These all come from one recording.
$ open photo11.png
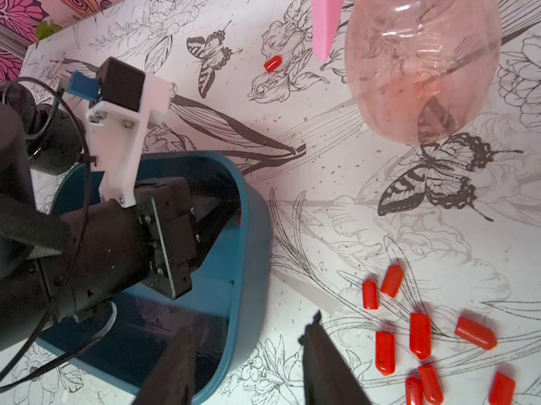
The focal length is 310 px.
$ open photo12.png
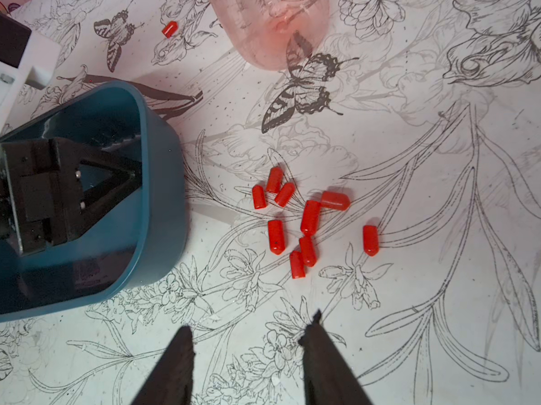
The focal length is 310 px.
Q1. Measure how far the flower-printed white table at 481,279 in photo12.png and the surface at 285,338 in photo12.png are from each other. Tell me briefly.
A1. About 4.9 inches, straight-line.

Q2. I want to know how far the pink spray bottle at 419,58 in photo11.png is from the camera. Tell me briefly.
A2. The depth is 6.1 inches.

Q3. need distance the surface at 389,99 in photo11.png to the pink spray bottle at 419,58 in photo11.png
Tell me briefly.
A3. It comes to 1.1 inches.

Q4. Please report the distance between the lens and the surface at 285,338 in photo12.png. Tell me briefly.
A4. It's about 8.8 inches away.

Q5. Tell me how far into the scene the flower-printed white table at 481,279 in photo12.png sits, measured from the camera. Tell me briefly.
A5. It's about 7.5 inches away.

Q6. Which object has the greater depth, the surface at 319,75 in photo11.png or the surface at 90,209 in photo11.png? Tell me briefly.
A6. The surface at 319,75 in photo11.png sits farther back.

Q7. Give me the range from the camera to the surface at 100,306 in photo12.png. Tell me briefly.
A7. It's 11.2 inches away.

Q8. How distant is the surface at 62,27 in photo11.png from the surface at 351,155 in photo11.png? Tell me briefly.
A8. 26.9 inches

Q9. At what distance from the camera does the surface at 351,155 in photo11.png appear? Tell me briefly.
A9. Close to 9.9 inches.

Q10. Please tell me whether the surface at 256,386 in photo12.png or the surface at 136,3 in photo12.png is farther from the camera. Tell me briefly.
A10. I'd go with the surface at 136,3 in photo12.png.

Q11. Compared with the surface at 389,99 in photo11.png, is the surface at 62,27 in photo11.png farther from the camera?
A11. Yes.

